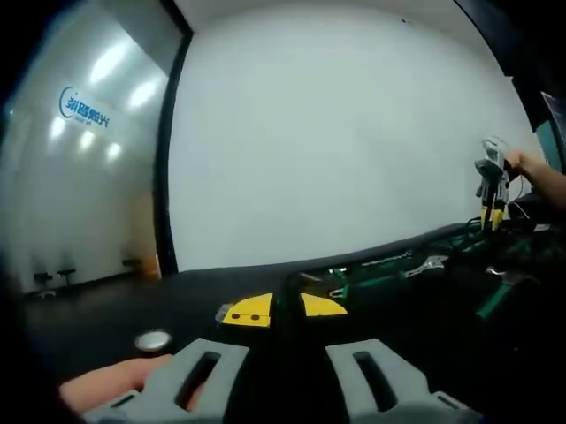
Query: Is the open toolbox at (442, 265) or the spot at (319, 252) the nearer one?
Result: open toolbox at (442, 265)
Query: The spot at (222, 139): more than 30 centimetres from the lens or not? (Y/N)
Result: Y
